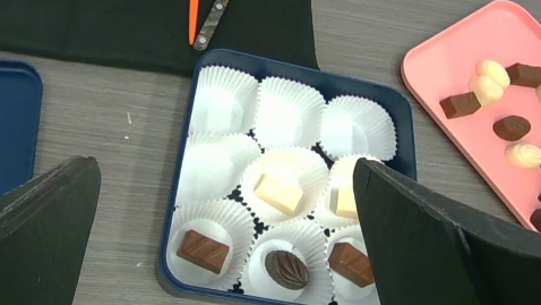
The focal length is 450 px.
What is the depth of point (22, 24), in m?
0.377
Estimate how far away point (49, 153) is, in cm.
34.4
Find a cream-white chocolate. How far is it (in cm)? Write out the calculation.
Location: (489, 67)
Endpoints: (479, 63), (510, 81)
Apparent size = sqrt((510 - 479)**2 + (81 - 63)**2) = 36 px
True size ~ 3.6 cm
Depth = focal length * true size / apparent size = 450 * 3.6 / 36 = 45.0 cm
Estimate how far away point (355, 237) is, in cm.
35.4
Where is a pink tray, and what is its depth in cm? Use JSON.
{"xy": [499, 32], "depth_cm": 51.1}
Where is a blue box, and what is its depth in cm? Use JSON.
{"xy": [331, 84], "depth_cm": 38.0}
